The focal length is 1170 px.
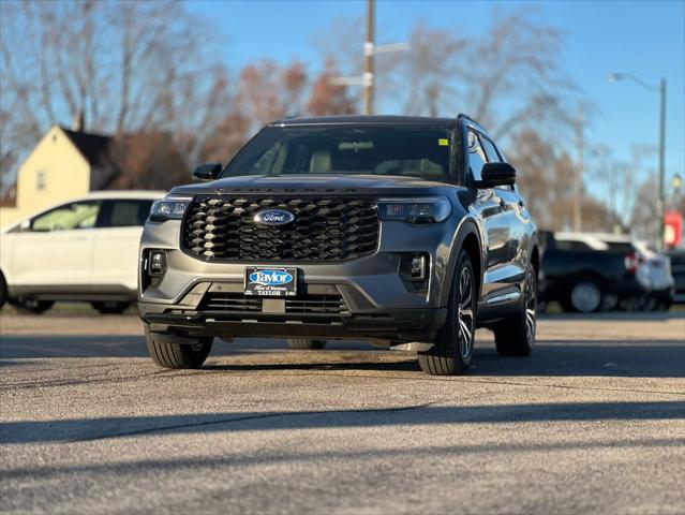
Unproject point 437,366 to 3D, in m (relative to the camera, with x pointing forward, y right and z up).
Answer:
(7.92, 0.65, -0.74)

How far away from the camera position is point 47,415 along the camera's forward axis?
6.05 metres

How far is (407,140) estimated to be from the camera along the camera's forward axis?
29.7 ft

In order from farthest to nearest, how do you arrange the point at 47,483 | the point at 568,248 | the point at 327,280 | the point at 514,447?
the point at 568,248
the point at 327,280
the point at 514,447
the point at 47,483

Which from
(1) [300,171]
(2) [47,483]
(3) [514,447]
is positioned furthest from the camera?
(1) [300,171]

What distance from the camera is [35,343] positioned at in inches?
412

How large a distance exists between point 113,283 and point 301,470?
11213 mm

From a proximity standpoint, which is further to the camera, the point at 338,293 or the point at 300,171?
the point at 300,171

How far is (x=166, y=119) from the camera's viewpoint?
62.0 metres

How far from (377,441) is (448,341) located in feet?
7.81

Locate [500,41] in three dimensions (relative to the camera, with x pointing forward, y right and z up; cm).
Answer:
(4684, 633, 868)

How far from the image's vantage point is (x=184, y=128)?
62188 mm

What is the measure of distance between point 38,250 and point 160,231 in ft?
28.5

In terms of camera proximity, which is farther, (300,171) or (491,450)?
(300,171)

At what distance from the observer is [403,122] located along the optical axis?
9.29 m

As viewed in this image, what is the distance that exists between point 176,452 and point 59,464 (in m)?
0.51

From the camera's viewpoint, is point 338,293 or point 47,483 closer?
point 47,483

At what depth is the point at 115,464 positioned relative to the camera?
4.83 metres

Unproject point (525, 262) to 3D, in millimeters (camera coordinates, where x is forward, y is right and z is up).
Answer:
(10547, 1659, -44)

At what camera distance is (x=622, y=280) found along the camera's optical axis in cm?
2323

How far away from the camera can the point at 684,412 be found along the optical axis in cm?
648

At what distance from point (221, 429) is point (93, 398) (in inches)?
52.6

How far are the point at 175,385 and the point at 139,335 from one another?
4.75m
